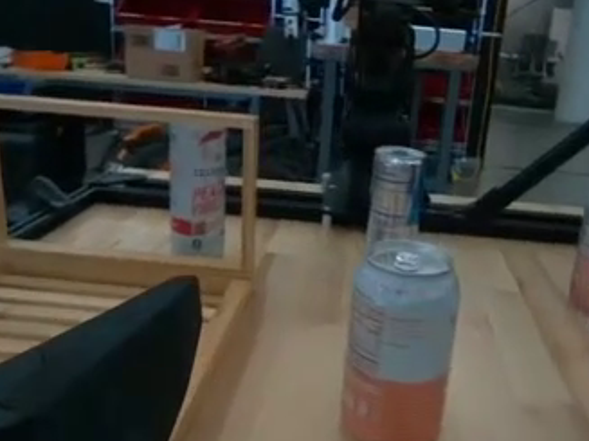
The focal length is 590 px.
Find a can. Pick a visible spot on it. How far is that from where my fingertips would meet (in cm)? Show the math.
Where the fingertips would meet: pixel (411, 309), depth ≈ 11.0 cm
Can: pixel (407, 294), depth ≈ 32.3 cm
Forward = object depth - fingertip depth = 32.3 - 11.0 = 21.3 cm
Right of the fingertips ≈ 1.8 cm
Down from the fingertips ≈ 2.9 cm
Total distance = √(forward² + right² + down²) = √(21.3² + 1.8² + 2.9²) = 21.6 cm
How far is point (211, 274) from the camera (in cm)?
54.9
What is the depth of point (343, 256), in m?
0.66
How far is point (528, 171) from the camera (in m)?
0.77
